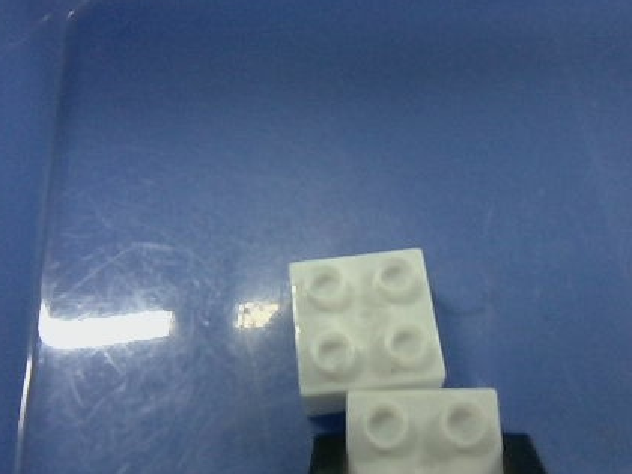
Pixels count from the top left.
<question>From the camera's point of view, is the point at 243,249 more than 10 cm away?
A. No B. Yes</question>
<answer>B. Yes</answer>
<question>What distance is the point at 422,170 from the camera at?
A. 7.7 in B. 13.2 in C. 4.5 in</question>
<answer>A. 7.7 in</answer>
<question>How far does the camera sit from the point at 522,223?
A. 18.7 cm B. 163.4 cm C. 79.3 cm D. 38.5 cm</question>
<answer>A. 18.7 cm</answer>
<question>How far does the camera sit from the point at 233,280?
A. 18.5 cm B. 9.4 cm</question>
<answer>A. 18.5 cm</answer>
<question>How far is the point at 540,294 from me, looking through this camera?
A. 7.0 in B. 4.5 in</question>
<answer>A. 7.0 in</answer>
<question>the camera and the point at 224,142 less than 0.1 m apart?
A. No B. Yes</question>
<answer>A. No</answer>
